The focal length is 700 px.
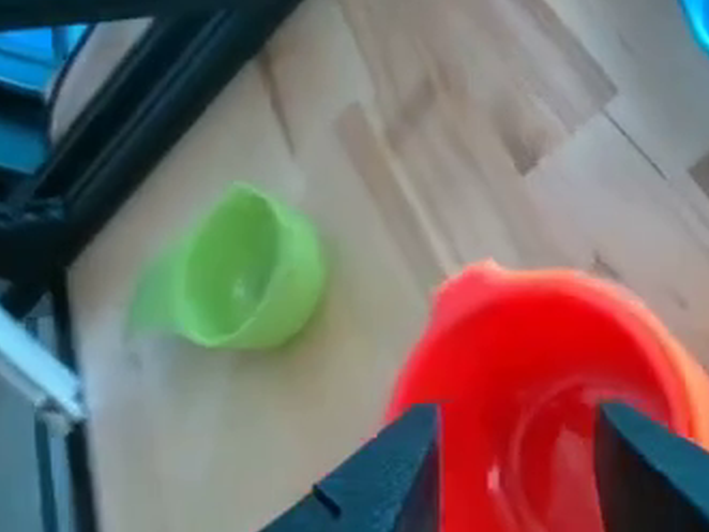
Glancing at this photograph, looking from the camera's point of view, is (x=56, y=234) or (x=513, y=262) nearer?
(x=513, y=262)

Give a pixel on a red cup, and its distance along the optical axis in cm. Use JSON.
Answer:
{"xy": [542, 457], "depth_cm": 18.5}

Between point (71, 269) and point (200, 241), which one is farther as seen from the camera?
point (71, 269)

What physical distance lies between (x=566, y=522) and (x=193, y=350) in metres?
0.221

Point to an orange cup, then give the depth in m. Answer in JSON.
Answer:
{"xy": [701, 406], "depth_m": 0.143}

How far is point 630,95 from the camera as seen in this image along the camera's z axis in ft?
0.739

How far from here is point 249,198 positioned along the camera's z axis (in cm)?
29.8

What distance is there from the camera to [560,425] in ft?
0.601

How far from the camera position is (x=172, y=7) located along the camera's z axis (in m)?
0.361

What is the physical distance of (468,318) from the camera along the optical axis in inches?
6.84

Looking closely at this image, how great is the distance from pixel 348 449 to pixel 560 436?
0.337ft

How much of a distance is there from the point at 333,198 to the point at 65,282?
0.761 ft

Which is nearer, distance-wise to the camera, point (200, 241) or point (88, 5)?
point (200, 241)

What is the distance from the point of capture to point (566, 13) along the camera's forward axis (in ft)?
0.835

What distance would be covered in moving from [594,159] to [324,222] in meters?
0.128

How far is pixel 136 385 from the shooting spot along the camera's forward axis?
37.8 centimetres

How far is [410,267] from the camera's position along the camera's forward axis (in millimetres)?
270

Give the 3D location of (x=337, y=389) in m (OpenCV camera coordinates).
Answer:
(-0.006, 0.049, 0.277)

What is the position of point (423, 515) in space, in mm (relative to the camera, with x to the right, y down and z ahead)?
(8, 29, 79)
